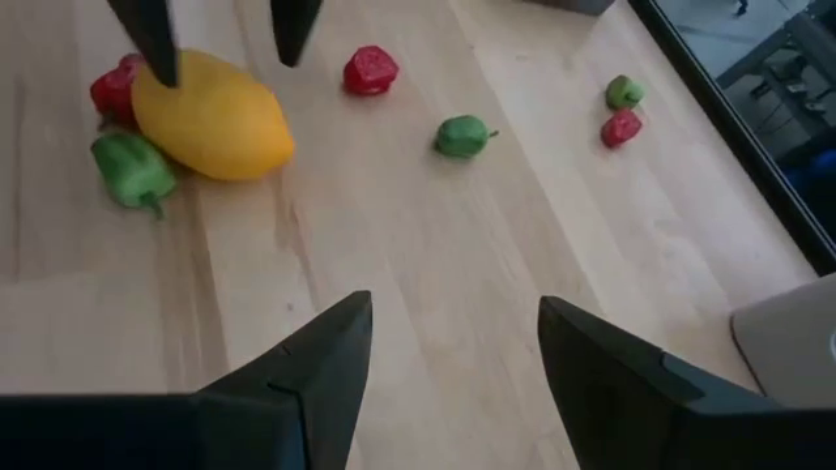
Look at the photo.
[request] Next: overall length of the green pepper @ <137, 175>. In m, please. A rough figure will do. Leave out the unit.
[reply] 0.04
[request] what depth is the green pepper @ <137, 175> at
In m, please. A rough figure will do. Leave out the unit.
[reply] 0.19
